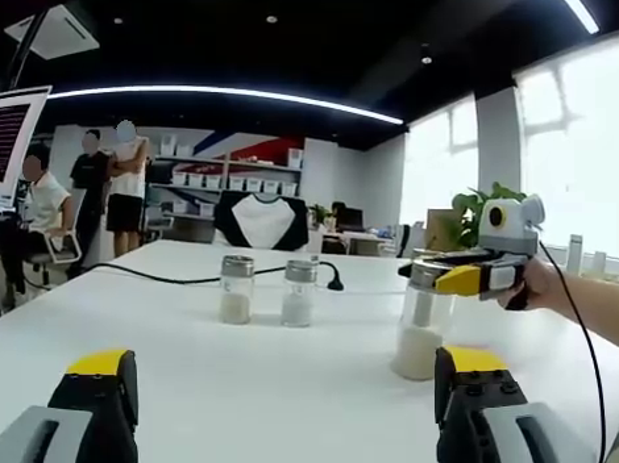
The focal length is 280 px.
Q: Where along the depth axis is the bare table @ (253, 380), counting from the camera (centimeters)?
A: 22.6
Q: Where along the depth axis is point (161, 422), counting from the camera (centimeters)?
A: 14.0
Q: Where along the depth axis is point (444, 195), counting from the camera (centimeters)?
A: 323.9
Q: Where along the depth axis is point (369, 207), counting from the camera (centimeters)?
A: 515.2
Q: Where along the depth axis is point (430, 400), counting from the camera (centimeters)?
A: 20.7
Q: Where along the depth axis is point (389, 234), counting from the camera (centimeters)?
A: 347.3
